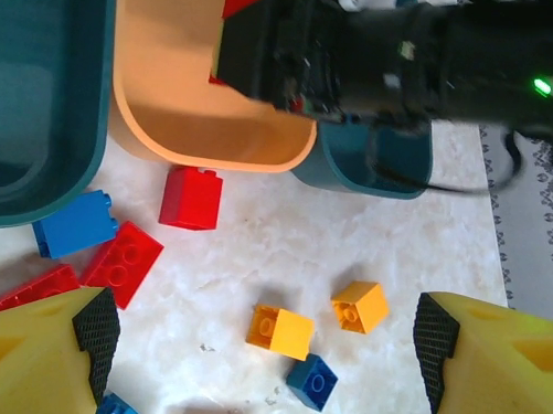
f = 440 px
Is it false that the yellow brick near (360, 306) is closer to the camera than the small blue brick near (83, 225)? yes
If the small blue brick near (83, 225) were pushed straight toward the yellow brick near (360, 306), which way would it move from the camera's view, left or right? right
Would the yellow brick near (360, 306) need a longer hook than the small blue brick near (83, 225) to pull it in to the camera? yes
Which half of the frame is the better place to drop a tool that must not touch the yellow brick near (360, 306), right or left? left
